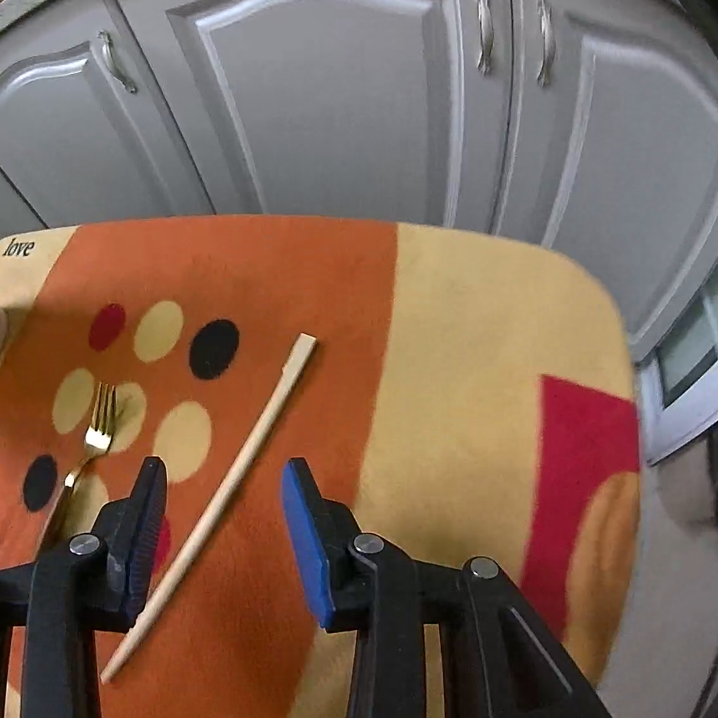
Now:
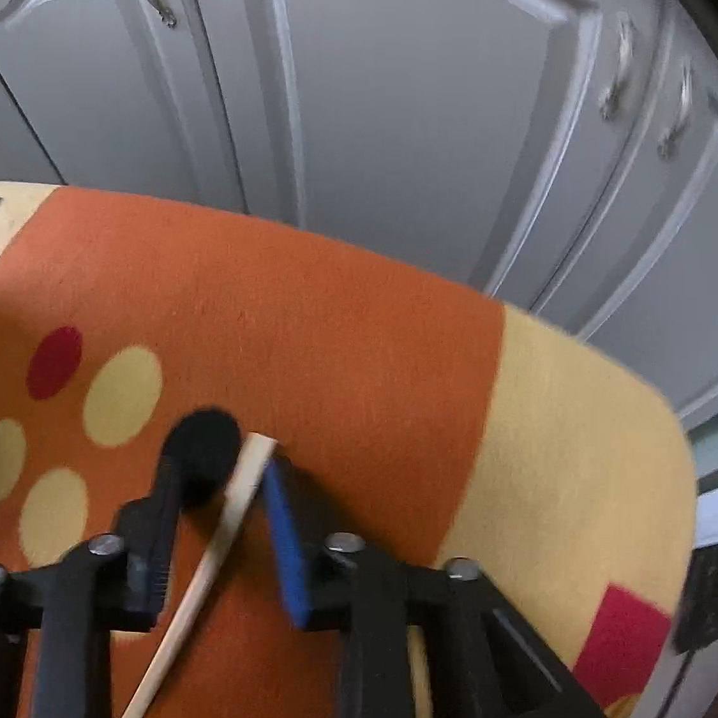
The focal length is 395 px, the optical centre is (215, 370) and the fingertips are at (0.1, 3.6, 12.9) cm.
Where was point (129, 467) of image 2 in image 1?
[171, 370]
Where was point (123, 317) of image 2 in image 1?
[149, 287]
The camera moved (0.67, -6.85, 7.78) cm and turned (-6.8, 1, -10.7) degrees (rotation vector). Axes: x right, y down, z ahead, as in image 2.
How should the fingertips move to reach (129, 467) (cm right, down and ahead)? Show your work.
Same point in image 1: (171, 370)
Lens distortion: small
With the camera's turn undone = (171, 370) rotated by (6.8, -1, 10.7) degrees = (169, 314)
Disparity in y = 314 − 467 = -153 px
Pixels from centre = 314 − 370 = -56 px
Depth = (focal length × move down − pixels from centre × move ahead) ÷ disparity = (395 × (-6.85) − (-56) × 7.78) ÷ (-153) = (-2705.75 − (-435.68)) ÷ (-153) = -2270.07 ÷ (-153) = 14.8 cm
Right of the camera ≈ -3.3 cm
Down from the camera ≈ 3.8 cm
Offset = (right, down, depth) − fingertips = (-3.3, 3.8, 14.8) − (0.1, 3.6, 12.9) = (-3.4, 0.2, 1.9) cm
If I closed now, would that point be between the fingertips? no
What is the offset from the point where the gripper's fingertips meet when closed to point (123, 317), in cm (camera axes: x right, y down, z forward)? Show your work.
Same point in image 1: (149, 287)
Lens distortion: small
With the camera's turn undone = (149, 287) rotated by (6.8, -1, 10.7) degrees = (161, 224)
Disparity in y = 224 − 317 = -93 px
Pixels from centre = 224 − 370 = -146 px
Depth = (focal length × move down − pixels from centre × move ahead) ÷ disparity = (395 × (-6.85) − (-146) × 7.78) ÷ (-93) = (-2705.75 − (-1135.88)) ÷ (-93) = -1569.87 ÷ (-93) = 16.9 cm
Right of the camera = (x − centre x) × depth ÷ focal length = (123 − 215) × 16.9 ÷ 395 = -3.9 cm
Down from the camera = (y − centre y) × depth ÷ focal length = (317 − 370) × 16.9 ÷ 395 = -2.3 cm
Offset = (right, down, depth) − fingertips = (-3.9, -2.3, 16.9) − (0.1, 3.6, 12.9) = (-4.0, -5.9, 4.0) cm
If I closed now, would that point be between the fingertips? no
